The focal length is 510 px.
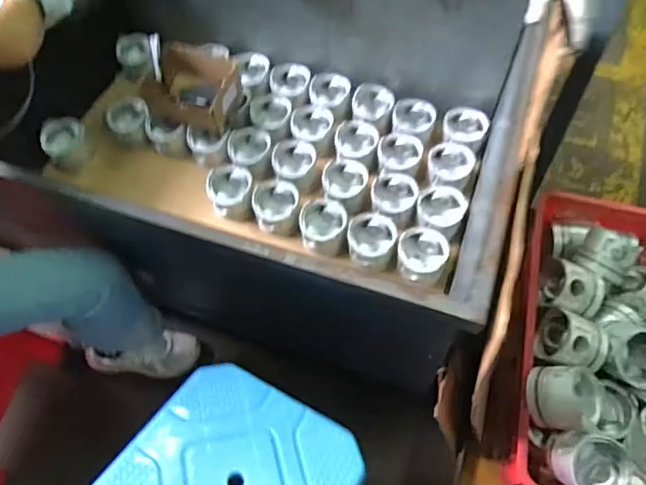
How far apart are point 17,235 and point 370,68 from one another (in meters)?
0.879

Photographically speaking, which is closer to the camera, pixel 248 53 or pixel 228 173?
pixel 228 173

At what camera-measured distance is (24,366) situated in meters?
1.163

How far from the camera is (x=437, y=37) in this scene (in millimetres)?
1140

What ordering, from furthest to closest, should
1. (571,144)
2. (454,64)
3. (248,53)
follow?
(571,144), (248,53), (454,64)

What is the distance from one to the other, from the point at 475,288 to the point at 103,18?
121.5 centimetres

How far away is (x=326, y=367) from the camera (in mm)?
1376

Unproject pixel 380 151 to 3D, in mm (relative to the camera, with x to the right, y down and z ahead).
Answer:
(138, -219, 1203)

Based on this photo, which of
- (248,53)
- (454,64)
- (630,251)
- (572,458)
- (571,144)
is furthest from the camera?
(571,144)

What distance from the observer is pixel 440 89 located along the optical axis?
1.265 m

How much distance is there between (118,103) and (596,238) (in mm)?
1233

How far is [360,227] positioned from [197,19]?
74.5 cm

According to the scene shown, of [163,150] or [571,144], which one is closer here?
[163,150]

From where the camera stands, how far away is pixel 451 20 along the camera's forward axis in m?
1.077

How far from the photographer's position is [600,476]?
88.6 cm

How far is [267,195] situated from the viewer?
1193 mm

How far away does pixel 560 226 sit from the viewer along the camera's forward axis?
110.4 centimetres

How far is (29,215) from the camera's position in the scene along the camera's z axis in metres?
0.943

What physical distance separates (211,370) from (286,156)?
0.605 m

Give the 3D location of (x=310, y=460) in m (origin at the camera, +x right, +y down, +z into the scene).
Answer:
(-0.015, 0.285, 0.704)

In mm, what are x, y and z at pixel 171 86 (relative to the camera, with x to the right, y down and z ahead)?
(-377, -391, 1263)

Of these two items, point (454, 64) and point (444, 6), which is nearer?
point (444, 6)

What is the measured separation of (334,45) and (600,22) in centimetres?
62.6
